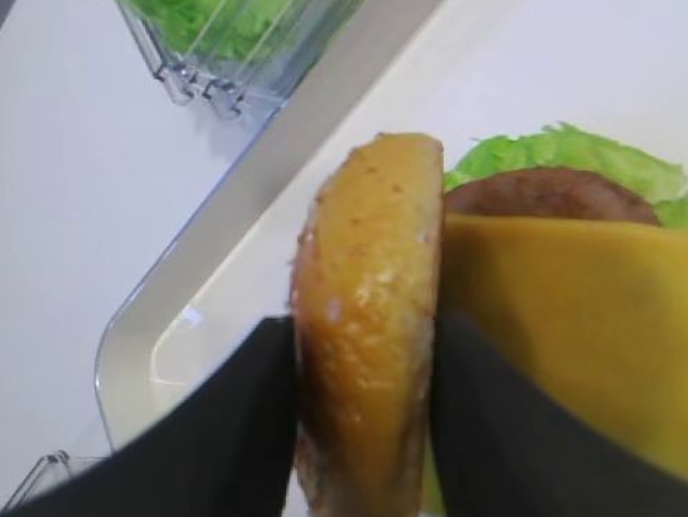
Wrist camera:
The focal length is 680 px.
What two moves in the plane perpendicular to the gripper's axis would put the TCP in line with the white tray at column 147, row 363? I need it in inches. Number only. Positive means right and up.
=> -4.2, -4.7
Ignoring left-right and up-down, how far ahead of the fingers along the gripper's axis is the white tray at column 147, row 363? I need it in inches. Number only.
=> 7.9
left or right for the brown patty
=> right
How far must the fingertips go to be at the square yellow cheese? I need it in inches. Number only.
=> 2.7
